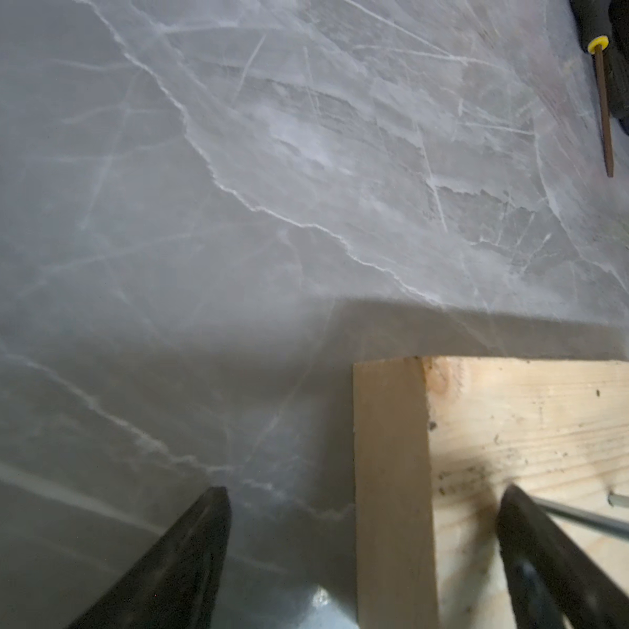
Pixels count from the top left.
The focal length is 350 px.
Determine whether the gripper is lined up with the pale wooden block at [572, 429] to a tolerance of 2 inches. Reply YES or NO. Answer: NO
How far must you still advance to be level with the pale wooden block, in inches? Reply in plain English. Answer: Estimated 1.1 inches.
